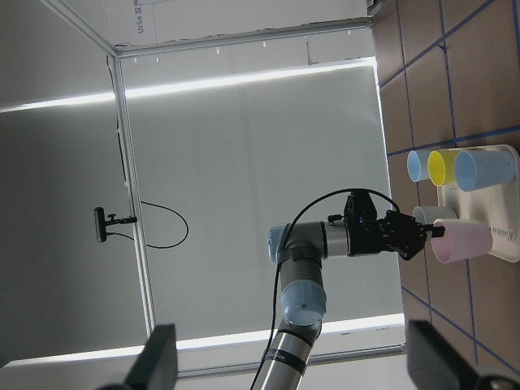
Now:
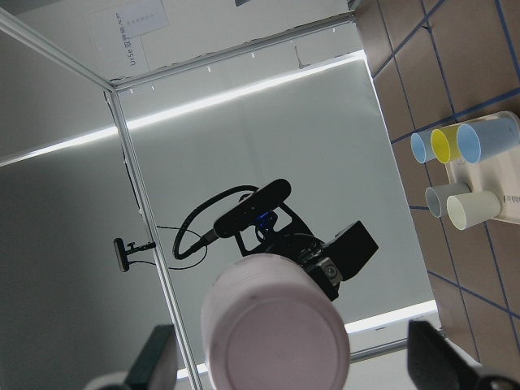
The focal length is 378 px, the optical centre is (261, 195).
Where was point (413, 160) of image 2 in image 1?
[406, 177]
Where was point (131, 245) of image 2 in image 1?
[111, 217]
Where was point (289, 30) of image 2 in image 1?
[304, 25]
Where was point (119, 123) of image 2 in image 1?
[117, 90]
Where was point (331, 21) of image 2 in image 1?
[347, 23]
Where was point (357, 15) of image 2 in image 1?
[375, 22]
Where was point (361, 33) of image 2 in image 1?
[375, 40]
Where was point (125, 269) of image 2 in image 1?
[102, 239]
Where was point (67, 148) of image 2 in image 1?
[60, 106]
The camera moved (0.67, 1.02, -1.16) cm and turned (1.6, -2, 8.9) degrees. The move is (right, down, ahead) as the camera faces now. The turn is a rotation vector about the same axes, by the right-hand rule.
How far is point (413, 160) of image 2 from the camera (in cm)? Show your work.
Match in image 1: (406, 177)
Lens distortion: small
Corrected for the turn = (406, 177) rotated by (-1.6, 2, -8.9) degrees = (417, 164)
Disparity in x = 417 - 413 = 4 px, too small to triangulate
Depth by eye: about 118.8 cm
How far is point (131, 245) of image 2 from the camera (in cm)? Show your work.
Match in image 1: (111, 217)
Lens distortion: small
Corrected for the turn = (111, 217) rotated by (-1.6, 2, -8.9) degrees = (132, 249)
Disparity in y = 249 - 245 = 4 px, too small to triangulate
Depth by eye: about 142.4 cm
